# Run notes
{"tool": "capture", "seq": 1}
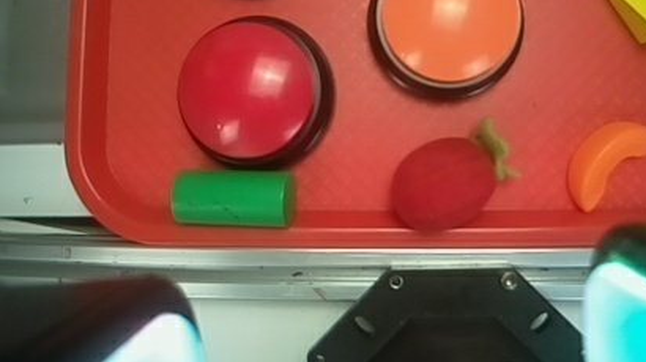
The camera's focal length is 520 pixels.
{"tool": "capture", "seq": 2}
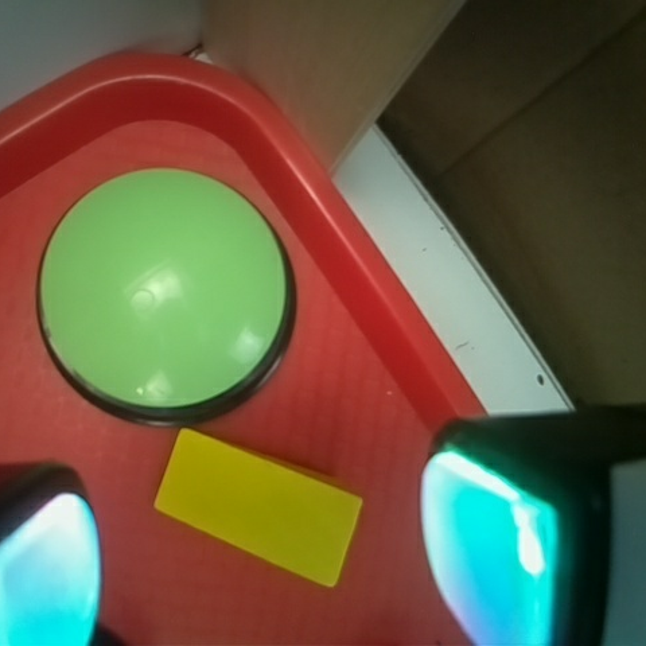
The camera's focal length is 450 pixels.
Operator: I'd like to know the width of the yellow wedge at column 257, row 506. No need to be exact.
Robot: 3cm.
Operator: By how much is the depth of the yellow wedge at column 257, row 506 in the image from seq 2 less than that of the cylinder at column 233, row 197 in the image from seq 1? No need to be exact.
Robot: 12cm.
